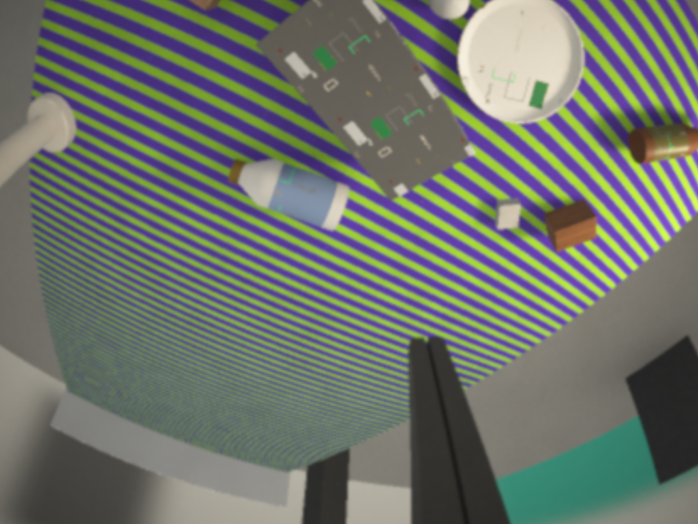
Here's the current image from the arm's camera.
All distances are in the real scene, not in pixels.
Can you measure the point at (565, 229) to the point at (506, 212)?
about 87 millimeters
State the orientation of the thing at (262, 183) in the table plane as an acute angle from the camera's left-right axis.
about 22 degrees
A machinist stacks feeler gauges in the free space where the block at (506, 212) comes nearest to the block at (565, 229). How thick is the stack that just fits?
about 44 millimeters
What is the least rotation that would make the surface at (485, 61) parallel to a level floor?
about 0 degrees
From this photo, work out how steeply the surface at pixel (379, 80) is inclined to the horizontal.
about 0 degrees
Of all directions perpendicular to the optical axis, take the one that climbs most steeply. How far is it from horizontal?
about 44 degrees
